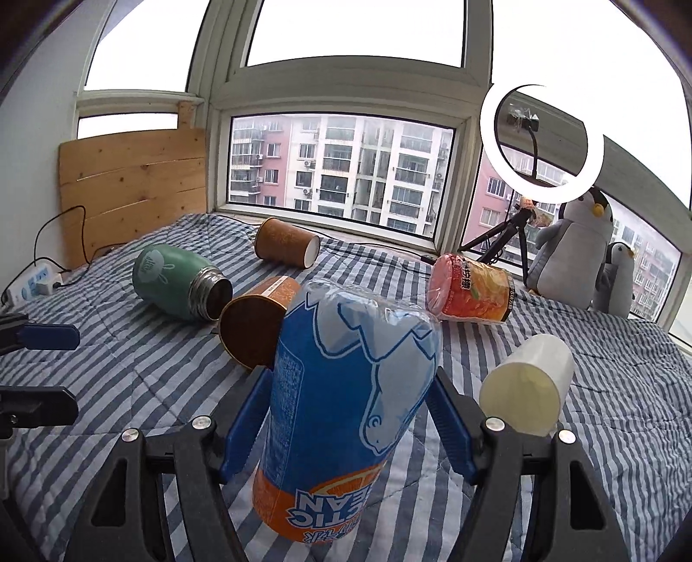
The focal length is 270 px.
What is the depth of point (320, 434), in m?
0.081
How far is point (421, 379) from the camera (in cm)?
8.5
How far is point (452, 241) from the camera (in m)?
0.573
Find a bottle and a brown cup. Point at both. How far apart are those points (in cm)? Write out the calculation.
Bottle: pixel (181, 282), depth ≈ 22.7 cm
Brown cup: pixel (289, 244), depth ≈ 37.8 cm
Offset in the image plane ≈ 10.1 cm
Depth offset = 37.8 - 22.7 = 15.1 cm
Distance = √(offset in the image plane² + depth offset²) = √(10.1² + 15.1²) = 18.2 cm
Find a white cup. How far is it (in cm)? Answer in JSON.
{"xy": [524, 391], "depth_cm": 15.8}
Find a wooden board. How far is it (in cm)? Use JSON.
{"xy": [159, 174], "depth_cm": 49.5}
